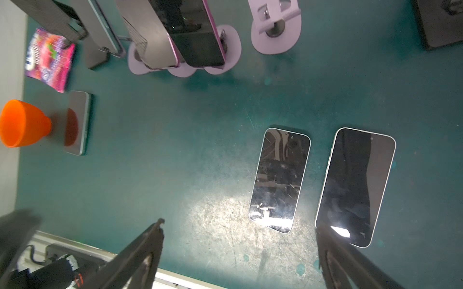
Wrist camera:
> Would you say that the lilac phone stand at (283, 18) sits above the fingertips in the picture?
Yes.
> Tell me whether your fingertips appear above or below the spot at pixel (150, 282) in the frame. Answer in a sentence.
In the frame, the fingertips are above the spot at pixel (150, 282).
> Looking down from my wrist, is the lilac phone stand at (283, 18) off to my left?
No.
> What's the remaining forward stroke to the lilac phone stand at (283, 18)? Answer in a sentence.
Looking down the gripper's axis, the fingertips are behind the lilac phone stand at (283, 18) by 0.202 meters.
